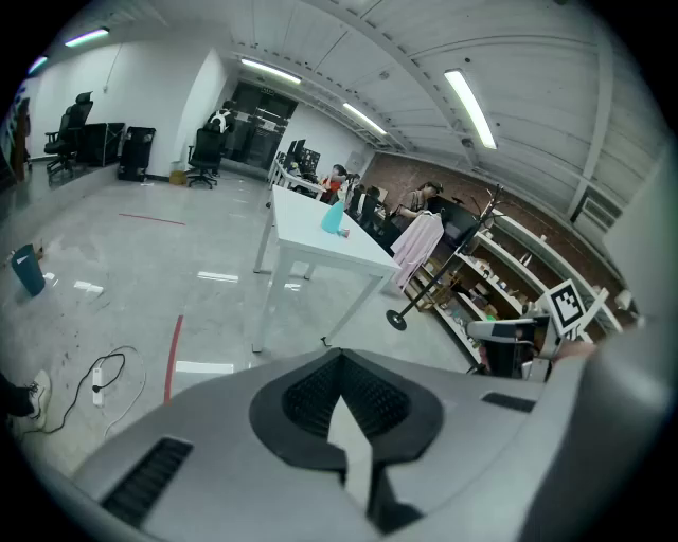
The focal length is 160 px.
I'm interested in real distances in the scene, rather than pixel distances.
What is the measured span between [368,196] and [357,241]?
2.271 m

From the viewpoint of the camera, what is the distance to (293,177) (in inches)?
75.02

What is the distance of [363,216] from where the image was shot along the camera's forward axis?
2.779m

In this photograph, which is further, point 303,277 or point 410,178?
point 410,178

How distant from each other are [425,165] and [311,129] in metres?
3.374

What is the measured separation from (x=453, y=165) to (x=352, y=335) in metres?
4.016

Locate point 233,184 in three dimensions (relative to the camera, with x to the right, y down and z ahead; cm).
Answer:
(-230.2, -193.0, 293.2)

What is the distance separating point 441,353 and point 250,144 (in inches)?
246.81

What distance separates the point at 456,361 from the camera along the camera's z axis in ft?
5.553

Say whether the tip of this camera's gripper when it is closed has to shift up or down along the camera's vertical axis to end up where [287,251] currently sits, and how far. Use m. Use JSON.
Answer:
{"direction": "up", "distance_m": 0.117}

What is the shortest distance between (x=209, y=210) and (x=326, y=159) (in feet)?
13.556

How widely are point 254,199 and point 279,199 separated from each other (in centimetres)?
258.7

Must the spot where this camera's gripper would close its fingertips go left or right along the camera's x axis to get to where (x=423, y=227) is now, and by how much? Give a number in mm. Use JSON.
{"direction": "right", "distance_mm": 963}

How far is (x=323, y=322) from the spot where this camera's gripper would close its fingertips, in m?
1.238

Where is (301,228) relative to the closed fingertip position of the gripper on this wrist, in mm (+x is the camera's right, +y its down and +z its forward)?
(-149, -223, 493)

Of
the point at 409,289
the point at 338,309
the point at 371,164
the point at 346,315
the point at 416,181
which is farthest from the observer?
the point at 371,164

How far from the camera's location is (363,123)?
11.532 ft

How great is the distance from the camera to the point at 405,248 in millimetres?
1831

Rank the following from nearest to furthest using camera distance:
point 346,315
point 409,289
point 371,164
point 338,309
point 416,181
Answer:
point 346,315 < point 338,309 < point 409,289 < point 416,181 < point 371,164

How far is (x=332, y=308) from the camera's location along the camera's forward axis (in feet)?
4.793

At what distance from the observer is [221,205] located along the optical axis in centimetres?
201.0

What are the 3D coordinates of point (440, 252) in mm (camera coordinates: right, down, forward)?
(1894, -355, 2664)

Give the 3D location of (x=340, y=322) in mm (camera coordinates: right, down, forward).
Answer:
(19, 329, 1010)

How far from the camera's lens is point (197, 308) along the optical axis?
2.750ft

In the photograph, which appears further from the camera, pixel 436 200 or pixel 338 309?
pixel 436 200

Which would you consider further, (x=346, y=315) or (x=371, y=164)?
(x=371, y=164)

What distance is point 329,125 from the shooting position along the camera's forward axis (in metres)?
3.852
